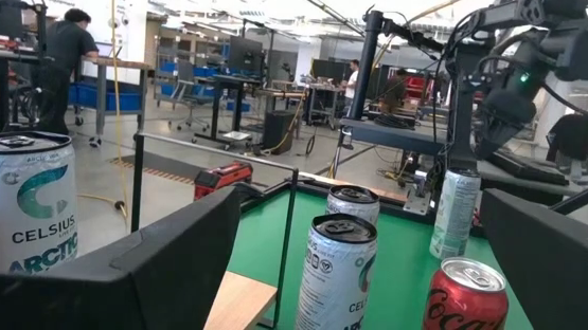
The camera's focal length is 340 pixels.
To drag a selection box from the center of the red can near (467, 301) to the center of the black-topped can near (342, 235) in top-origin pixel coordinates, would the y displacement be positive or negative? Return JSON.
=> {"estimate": "negative"}
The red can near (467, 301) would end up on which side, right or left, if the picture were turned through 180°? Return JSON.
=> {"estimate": "left"}
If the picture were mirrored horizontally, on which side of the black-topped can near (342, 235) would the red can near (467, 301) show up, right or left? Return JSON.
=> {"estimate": "left"}
